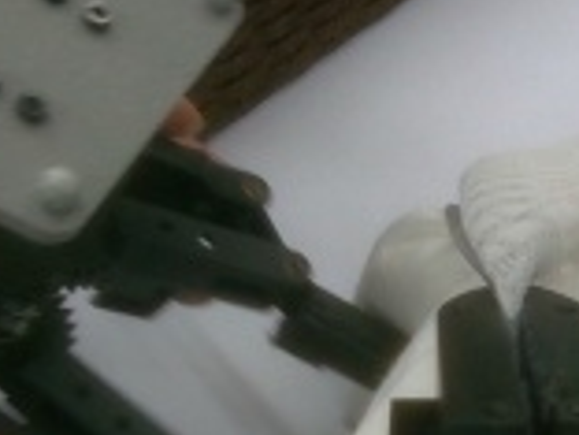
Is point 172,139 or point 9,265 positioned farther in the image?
point 172,139

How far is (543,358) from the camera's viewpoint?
85 mm

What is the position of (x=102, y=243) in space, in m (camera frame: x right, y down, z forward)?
(-0.038, 0.006, 0.177)

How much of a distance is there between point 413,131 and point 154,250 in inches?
6.76

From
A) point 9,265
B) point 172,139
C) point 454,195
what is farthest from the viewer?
point 454,195

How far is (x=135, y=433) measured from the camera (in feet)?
0.532

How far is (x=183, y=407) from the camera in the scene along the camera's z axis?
28.2 cm

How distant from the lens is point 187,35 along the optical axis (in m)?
0.139

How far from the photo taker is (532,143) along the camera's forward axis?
31.1 cm

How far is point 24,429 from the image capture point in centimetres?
15.6

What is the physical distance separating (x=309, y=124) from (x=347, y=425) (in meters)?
0.135

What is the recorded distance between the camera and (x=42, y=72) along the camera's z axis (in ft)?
0.408

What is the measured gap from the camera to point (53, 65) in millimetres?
126

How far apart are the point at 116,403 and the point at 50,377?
1.4 centimetres

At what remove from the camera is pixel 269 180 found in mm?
332

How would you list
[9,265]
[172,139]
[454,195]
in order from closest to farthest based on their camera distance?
[9,265], [172,139], [454,195]

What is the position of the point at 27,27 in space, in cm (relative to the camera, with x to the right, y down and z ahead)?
(-3.6, -2.7, 12.6)

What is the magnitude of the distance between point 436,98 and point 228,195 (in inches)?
6.30

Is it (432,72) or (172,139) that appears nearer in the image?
(172,139)

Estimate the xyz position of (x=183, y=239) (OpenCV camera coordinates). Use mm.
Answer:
(-22, 5, 186)

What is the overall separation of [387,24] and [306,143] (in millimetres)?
73

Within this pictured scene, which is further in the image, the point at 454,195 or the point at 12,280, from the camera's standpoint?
the point at 454,195

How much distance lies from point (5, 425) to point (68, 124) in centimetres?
6.2
